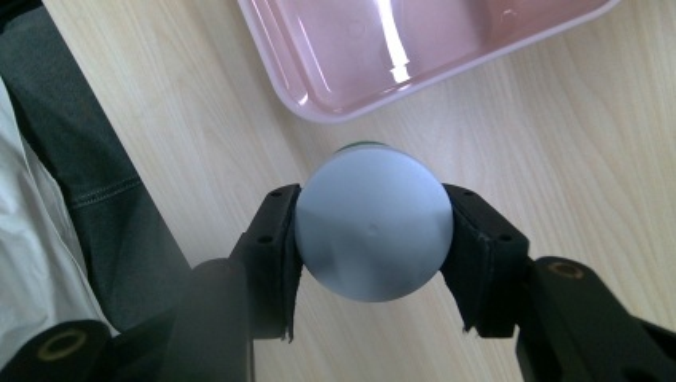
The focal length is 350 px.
Could you work out the distance between the spot at pixel 152,83 and the spot at pixel 601,109?
[1] 30 inches [2] 14 inches
2
how far between the spot at pixel 134,27 and the spot at pixel 571,347
[1] 6 inches [2] 13 inches [3] 2 inches [4] 3 inches
2
How far apart are the spot at pixel 635,67 and the spot at pixel 316,292 in real space, point to point?
[1] 7 inches [2] 12 inches
2
For this image, determine the depth of the spot at pixel 152,83.
[1] 23 inches [2] 11 inches [3] 5 inches
2
